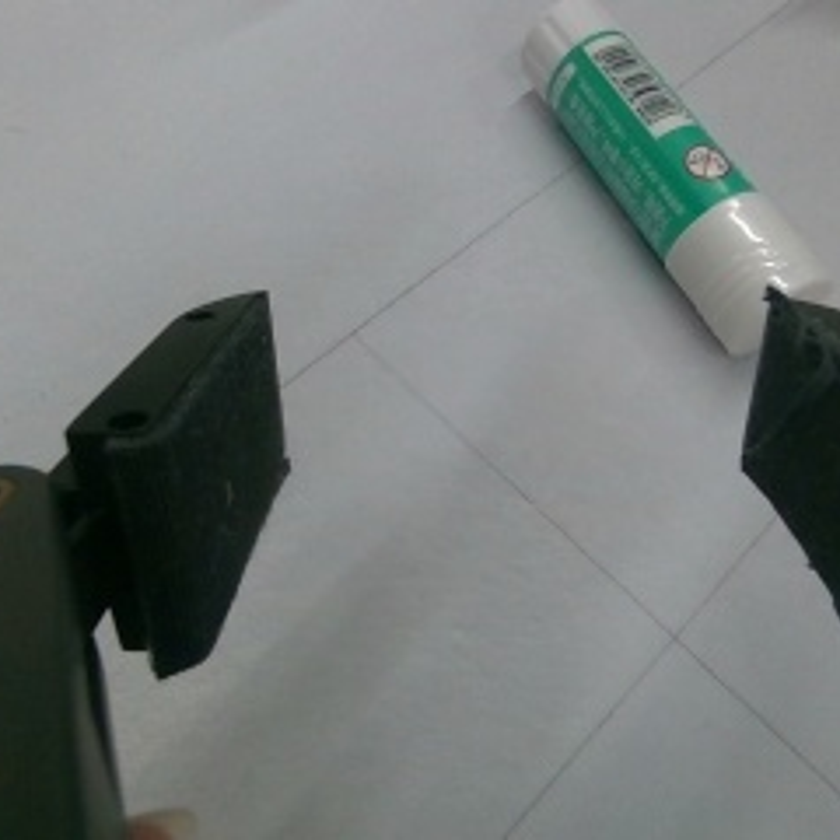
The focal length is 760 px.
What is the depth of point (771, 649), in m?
0.14
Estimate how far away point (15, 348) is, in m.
0.16
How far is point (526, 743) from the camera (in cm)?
13.4
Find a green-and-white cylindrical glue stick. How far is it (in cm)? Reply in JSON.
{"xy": [729, 250], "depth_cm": 15.9}
